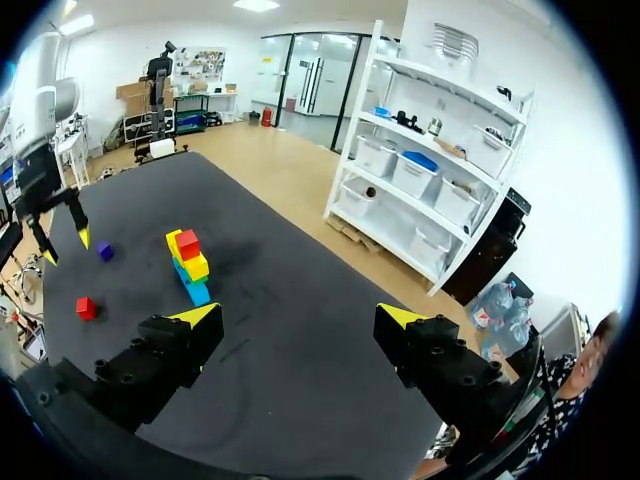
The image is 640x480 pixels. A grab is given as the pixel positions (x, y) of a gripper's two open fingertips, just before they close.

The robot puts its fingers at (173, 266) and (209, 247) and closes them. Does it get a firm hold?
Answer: Yes

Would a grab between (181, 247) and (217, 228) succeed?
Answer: No

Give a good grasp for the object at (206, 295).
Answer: [[164, 258], [203, 236]]

